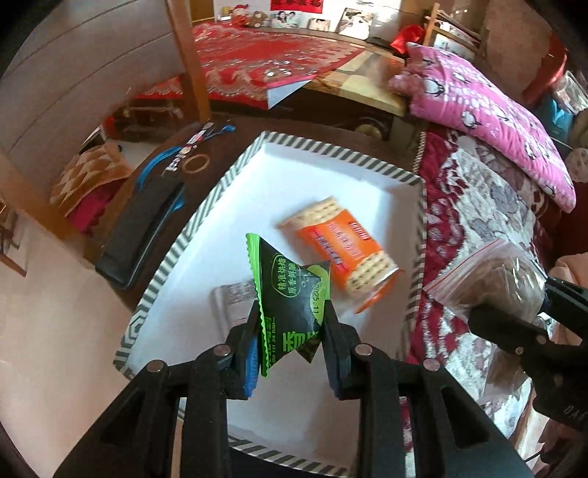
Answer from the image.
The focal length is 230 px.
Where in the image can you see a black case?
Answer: (143, 232)
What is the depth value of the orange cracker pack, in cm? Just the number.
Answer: 20.8
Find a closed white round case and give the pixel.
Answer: not in this picture
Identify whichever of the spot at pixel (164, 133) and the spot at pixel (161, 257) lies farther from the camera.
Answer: spot at pixel (164, 133)
